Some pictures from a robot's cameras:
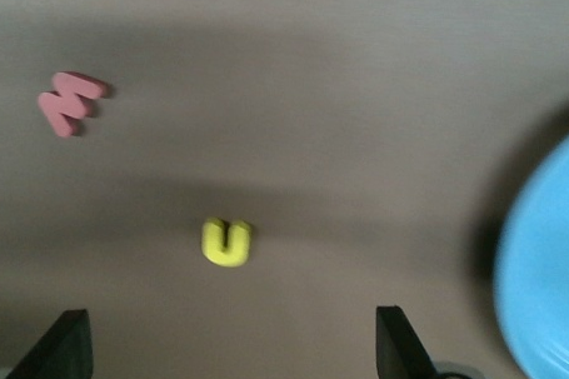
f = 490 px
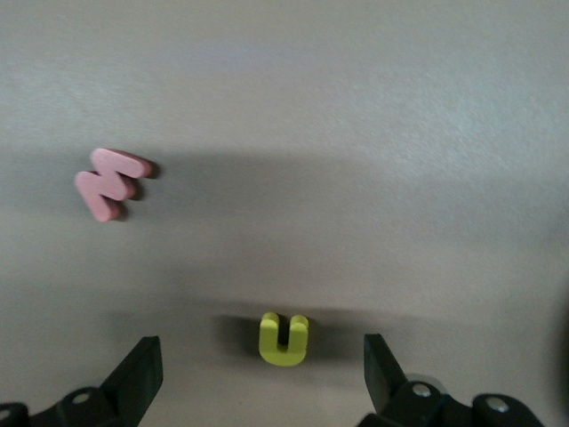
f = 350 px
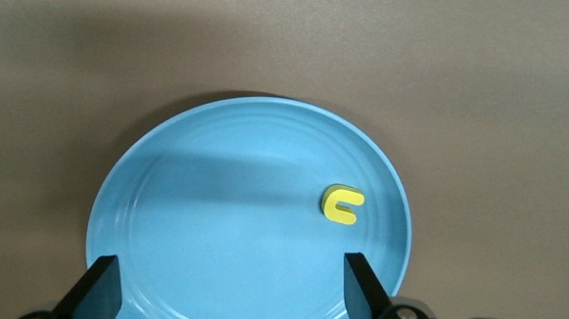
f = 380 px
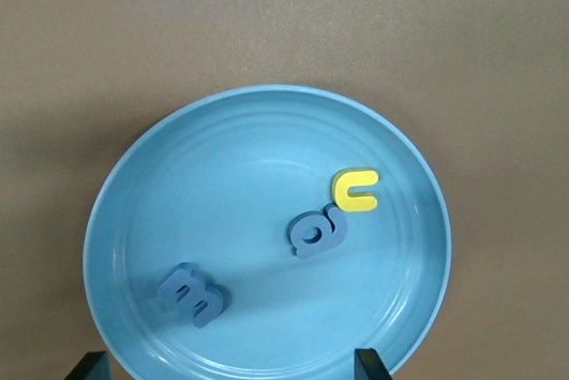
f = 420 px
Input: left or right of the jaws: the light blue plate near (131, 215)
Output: left
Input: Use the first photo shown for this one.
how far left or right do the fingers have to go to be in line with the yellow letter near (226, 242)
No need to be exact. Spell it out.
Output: one centimetre left
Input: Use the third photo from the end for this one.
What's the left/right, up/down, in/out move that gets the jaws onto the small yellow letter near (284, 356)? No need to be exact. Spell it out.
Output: one centimetre right, one centimetre down, zero centimetres forward
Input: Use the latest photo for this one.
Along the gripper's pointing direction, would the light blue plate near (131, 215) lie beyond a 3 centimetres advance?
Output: yes
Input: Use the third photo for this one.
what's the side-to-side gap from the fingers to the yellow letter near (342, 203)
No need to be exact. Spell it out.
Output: seven centimetres right
